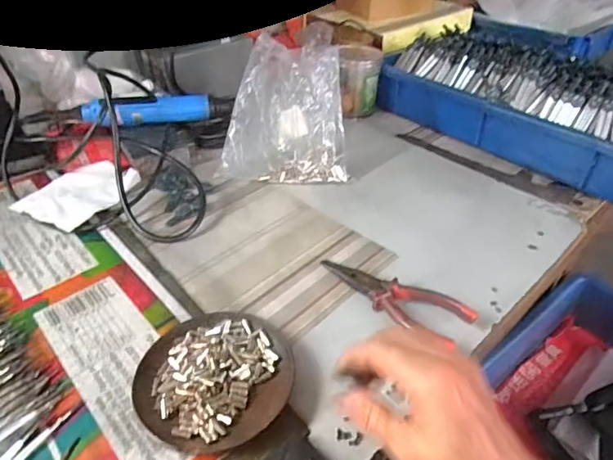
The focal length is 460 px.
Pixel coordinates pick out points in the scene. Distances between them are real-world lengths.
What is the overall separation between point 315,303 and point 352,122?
40.1 centimetres

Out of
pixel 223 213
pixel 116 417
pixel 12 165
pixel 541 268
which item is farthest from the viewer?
pixel 12 165

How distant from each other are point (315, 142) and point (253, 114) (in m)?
0.094

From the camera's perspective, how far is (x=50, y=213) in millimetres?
498

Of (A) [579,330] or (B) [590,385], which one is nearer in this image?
(B) [590,385]

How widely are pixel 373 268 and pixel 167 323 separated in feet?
0.667

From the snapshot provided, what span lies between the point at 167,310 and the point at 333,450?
189 millimetres

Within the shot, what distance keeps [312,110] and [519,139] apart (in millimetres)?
283

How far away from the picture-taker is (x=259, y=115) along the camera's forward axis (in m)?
0.597

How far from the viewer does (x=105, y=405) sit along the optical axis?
341mm

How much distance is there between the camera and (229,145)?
1.946ft

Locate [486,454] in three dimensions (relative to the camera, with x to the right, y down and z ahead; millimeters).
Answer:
(91, 114, 235)

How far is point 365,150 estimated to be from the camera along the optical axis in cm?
65.2

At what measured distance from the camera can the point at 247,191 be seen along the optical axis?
0.568 metres

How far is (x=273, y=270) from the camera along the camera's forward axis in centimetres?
45.7

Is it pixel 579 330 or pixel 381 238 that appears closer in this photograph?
pixel 381 238

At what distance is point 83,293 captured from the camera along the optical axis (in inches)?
16.86

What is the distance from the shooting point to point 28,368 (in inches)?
14.10

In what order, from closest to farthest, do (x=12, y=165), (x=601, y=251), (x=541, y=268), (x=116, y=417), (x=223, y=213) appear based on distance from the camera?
(x=116, y=417), (x=541, y=268), (x=223, y=213), (x=12, y=165), (x=601, y=251)

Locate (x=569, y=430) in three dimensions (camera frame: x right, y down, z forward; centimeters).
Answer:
(28.3, 21.6, 50.0)

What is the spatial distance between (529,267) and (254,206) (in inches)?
11.97

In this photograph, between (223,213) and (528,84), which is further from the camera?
(528,84)

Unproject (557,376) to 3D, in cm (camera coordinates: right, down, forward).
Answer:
(30.4, 17.7, 56.2)
